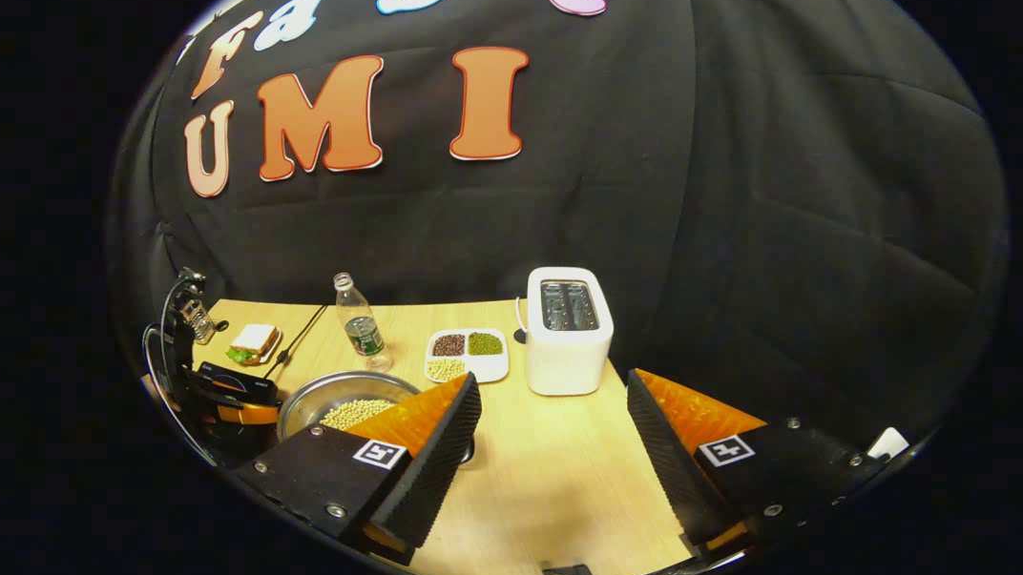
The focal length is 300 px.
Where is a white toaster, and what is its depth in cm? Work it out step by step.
Pixel: (569, 310)
Edge pixels: (527, 331), (613, 331)
Apparent span = 613 - 527 = 86 px
Real span ~ 11.7 cm
Depth = focal length * real span / apparent span = 300 * 11.7 / 86 = 40.8 cm
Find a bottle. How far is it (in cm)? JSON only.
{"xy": [356, 317], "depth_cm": 39.5}
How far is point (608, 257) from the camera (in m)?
0.811
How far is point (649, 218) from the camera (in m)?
0.770
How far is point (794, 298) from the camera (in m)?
0.482
